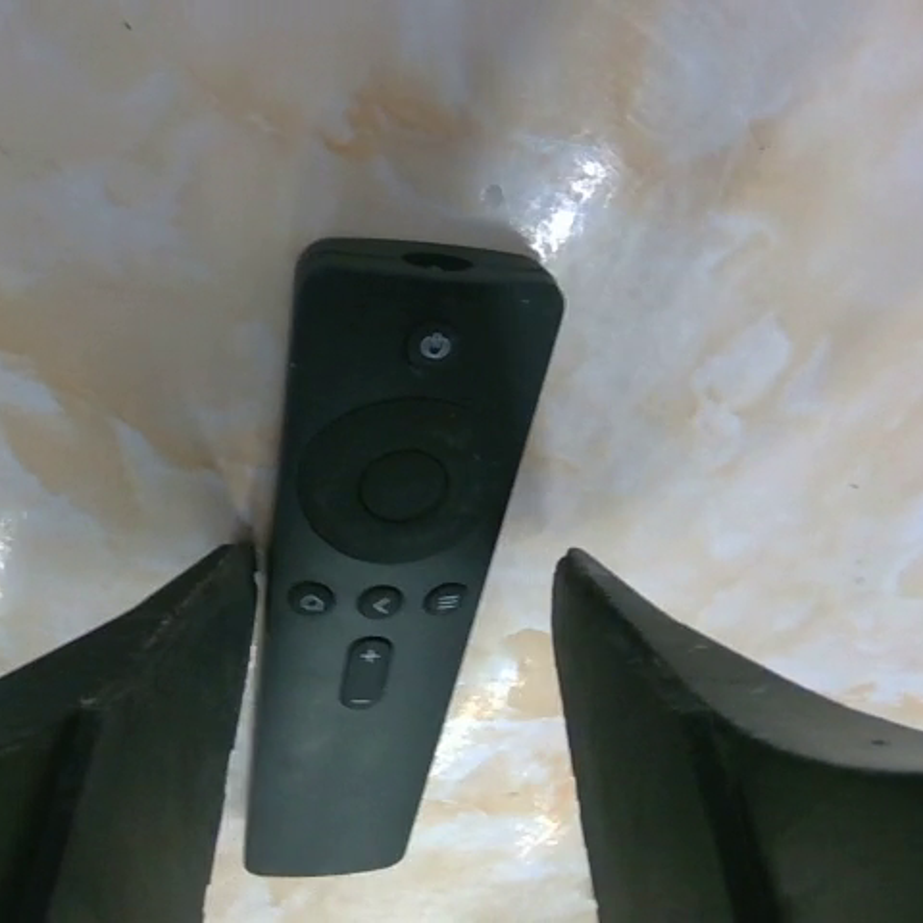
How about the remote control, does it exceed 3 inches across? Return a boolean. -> False
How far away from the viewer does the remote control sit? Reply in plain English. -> I'd estimate 4.6 inches.
